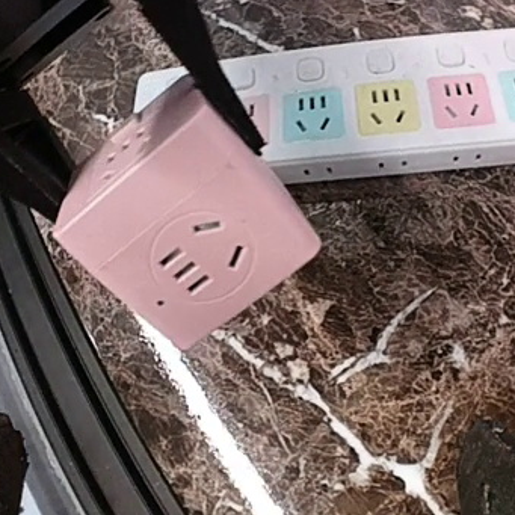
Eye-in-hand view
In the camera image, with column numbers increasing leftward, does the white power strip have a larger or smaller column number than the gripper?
smaller
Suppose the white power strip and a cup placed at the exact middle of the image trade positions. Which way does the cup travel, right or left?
right
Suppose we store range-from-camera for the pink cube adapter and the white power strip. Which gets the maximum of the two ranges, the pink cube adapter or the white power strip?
the white power strip
